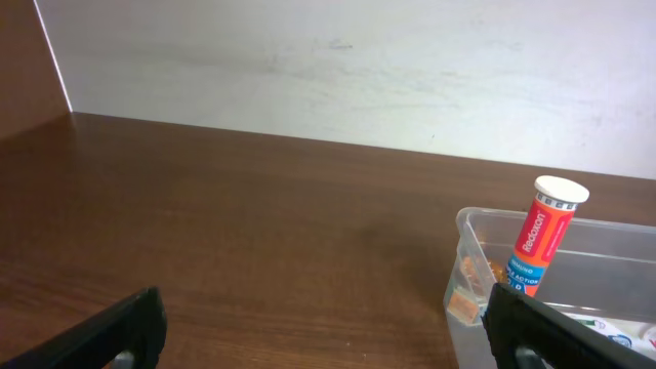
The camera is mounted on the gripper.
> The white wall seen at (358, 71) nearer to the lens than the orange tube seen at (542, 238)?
No
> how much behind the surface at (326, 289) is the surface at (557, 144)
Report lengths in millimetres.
271
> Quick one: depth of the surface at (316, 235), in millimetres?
393
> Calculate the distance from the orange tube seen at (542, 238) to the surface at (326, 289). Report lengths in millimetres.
191
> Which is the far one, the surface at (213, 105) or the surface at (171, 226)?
surface at (213, 105)
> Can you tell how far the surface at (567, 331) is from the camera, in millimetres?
66
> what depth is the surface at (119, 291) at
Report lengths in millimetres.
299
